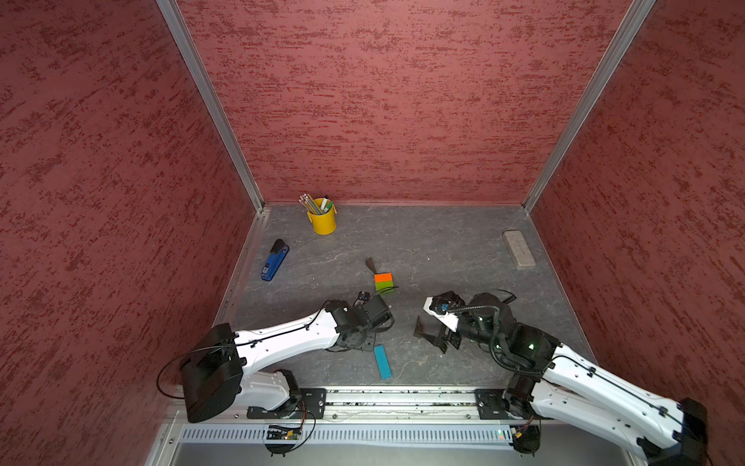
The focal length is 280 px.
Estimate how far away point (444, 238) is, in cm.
112.6
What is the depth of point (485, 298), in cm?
57.9
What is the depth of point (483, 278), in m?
1.012
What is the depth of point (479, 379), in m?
0.801
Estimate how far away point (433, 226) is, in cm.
116.8
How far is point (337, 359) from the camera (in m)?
0.831
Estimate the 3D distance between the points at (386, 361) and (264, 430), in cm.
35.4
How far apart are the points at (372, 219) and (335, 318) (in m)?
0.670
